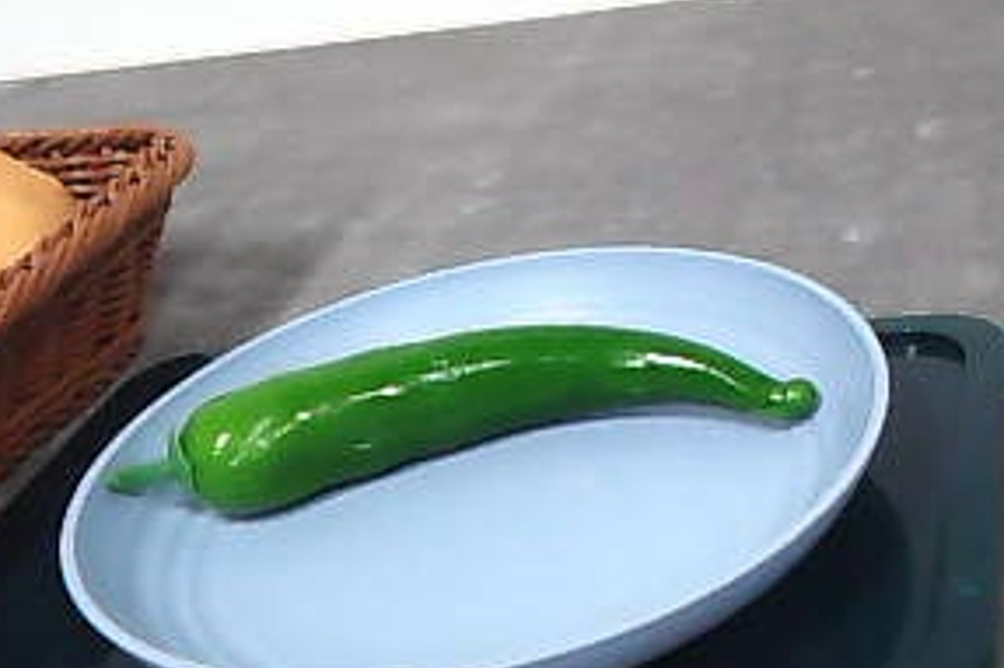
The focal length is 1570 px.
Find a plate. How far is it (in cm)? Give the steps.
Position in the image: (508, 571)
Edge pixels: (77, 608), (884, 366)
Apparent size = sqrt((884 - 77)**2 + (608 - 366)**2) = 843 px
Physical size ~ 18.9 cm
Depth = focal length * physical size / apparent size = 1570 * 18.9 / 843 = 35.2 cm
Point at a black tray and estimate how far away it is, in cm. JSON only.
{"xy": [872, 648], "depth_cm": 32.3}
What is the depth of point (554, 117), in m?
0.638
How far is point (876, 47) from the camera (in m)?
0.632
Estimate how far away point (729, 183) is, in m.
0.543
